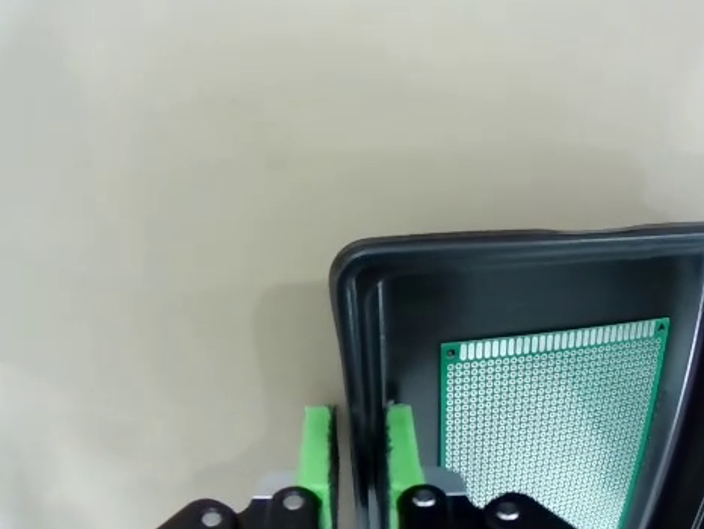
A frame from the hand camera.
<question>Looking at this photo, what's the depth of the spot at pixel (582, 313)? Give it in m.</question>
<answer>Approximately 0.158 m</answer>
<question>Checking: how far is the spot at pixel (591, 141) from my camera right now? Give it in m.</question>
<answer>Approximately 0.142 m</answer>
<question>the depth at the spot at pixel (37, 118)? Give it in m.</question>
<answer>Approximately 0.131 m</answer>
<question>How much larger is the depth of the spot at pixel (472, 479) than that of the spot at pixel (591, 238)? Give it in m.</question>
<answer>Approximately 0.054 m</answer>
